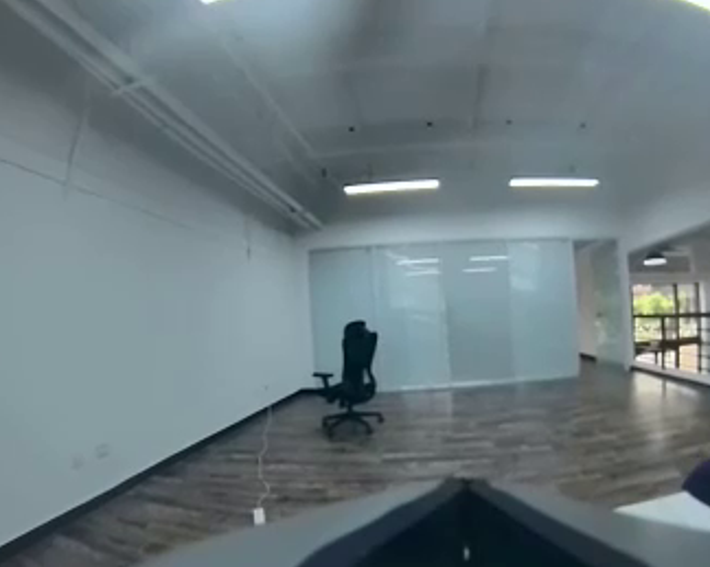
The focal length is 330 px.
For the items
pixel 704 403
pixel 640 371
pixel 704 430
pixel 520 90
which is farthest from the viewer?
pixel 640 371

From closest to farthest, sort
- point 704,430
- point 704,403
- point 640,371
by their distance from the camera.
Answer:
point 704,430 → point 704,403 → point 640,371

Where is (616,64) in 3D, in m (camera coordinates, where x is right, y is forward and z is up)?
(2.267, 2.209, 2.203)

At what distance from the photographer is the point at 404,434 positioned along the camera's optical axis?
2719 millimetres

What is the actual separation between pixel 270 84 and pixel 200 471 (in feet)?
11.06

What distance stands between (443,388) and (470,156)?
10.454 ft

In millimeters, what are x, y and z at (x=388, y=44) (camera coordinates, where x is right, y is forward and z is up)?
(181, 2572, 2046)

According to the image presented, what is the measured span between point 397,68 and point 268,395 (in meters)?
3.72

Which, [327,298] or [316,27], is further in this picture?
[327,298]

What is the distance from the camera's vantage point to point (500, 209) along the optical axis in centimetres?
434.3

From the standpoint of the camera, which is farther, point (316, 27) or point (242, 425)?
point (242, 425)

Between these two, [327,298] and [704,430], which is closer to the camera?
[704,430]

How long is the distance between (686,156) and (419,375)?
4.42m

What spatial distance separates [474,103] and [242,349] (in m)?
3.60

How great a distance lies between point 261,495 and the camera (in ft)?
6.21

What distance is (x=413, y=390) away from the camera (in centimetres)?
433.6

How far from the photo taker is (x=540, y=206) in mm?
4213

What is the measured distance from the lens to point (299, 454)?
8.335 ft

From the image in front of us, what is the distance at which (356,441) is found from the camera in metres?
2.72

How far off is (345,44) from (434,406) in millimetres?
3658

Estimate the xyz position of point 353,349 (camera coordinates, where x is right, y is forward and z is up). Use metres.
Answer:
(-0.021, 2.964, -0.585)

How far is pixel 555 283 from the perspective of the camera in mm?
4064

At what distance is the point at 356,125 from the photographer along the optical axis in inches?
149.41
